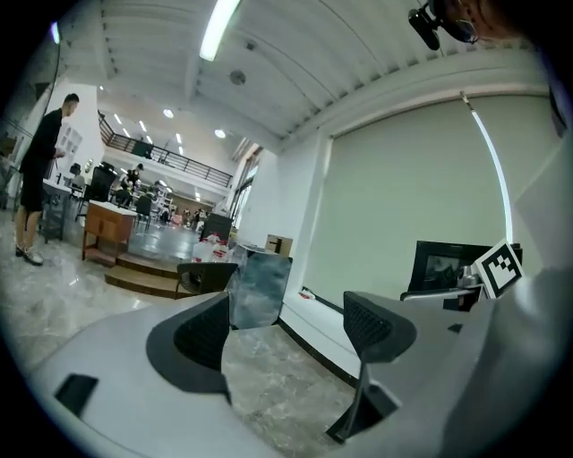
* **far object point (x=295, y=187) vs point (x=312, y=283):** point (x=295, y=187)
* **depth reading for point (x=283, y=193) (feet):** 6.7
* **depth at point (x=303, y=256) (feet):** 5.0
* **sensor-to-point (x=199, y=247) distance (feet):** 5.2
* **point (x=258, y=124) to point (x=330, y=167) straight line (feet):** 5.6
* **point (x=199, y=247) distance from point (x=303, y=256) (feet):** 4.4
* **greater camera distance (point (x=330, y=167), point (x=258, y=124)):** point (x=258, y=124)
